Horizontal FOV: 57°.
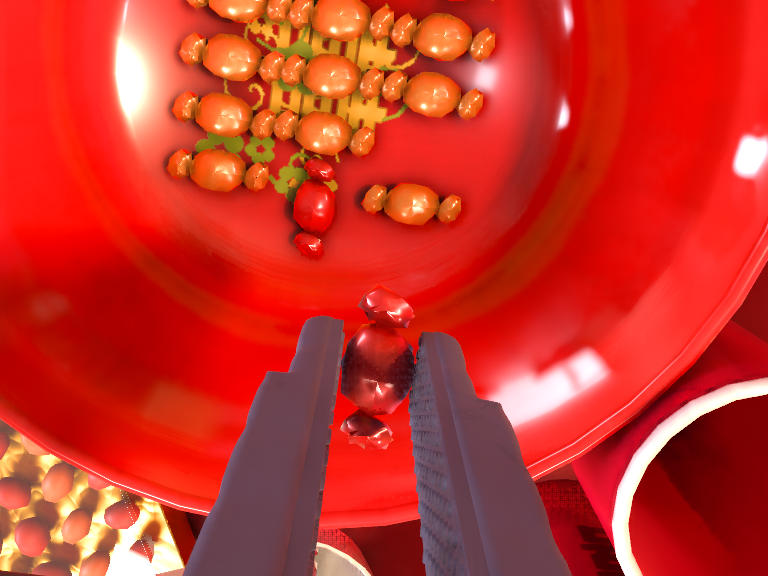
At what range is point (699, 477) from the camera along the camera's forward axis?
1.211ft

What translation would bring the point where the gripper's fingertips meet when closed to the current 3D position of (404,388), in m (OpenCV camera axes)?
(0.008, 0.006, -0.009)

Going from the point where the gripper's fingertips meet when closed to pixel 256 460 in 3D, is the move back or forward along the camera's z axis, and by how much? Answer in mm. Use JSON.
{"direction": "back", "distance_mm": 86}

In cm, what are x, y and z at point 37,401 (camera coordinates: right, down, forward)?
(-13.1, 4.3, 26.8)

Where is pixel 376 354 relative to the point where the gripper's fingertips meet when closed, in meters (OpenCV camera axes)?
(0.000, -0.004, -0.014)

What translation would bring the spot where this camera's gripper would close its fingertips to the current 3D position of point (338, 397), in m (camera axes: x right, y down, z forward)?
(-0.018, 0.027, 0.111)

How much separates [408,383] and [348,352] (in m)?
0.019

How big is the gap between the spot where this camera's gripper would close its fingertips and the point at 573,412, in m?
0.103

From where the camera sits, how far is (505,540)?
0.109 meters

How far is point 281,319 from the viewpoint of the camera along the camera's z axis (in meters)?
0.363

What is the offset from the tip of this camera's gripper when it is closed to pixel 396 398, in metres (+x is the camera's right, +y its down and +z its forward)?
(0.006, 0.009, -0.010)

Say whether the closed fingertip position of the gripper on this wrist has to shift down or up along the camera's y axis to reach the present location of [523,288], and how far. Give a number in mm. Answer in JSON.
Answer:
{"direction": "up", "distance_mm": 22}

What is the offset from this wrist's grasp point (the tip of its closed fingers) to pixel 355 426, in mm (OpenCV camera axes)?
(-6, 18, -4)

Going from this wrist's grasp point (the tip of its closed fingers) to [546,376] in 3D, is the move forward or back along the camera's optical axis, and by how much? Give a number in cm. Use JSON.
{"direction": "forward", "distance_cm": 7.7}

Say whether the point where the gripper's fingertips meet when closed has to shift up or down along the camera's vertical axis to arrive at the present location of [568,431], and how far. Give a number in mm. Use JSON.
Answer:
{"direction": "down", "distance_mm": 33}

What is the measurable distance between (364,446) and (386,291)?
4.8 centimetres

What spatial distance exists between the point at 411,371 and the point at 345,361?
1.9cm

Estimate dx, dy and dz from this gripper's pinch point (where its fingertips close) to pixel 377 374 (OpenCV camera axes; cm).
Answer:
(0.0, 0.2, -1.4)

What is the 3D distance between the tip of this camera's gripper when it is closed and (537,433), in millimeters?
98

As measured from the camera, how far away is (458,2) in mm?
341
